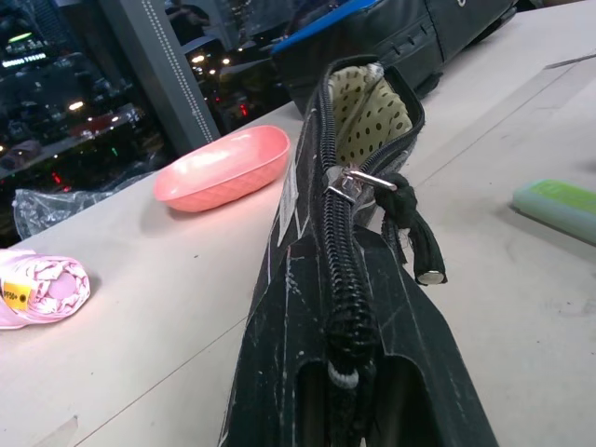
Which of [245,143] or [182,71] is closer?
[245,143]

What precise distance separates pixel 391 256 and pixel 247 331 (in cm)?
3.2

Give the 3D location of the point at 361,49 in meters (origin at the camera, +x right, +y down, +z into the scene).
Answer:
(0.065, -0.177, 0.374)

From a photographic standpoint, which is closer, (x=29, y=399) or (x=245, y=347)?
(x=245, y=347)

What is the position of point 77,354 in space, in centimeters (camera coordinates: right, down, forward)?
(-14.4, 8.5, 23.8)

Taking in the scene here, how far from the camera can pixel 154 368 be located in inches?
8.08

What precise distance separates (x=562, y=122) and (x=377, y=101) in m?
0.219

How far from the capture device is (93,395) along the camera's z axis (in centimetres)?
20.3

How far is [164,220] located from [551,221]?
0.340 metres

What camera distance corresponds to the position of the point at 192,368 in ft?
0.641

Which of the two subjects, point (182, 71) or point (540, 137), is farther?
point (182, 71)

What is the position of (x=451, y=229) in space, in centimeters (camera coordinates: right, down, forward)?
(9.1, 0.3, 21.9)

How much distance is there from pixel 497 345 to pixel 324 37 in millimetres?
351

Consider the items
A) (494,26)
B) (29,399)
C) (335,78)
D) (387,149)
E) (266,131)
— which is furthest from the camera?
(494,26)

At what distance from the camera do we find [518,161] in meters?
0.260

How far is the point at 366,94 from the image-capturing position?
0.156 meters

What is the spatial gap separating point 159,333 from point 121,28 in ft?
2.349

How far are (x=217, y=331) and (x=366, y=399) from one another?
0.168m

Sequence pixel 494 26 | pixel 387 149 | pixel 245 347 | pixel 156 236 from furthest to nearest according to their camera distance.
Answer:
pixel 494 26, pixel 156 236, pixel 387 149, pixel 245 347

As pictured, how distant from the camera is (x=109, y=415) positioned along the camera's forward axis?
0.609 feet

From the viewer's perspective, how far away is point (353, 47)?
377 millimetres

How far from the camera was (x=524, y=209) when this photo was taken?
0.686 ft

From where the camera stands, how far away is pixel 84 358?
0.233 m
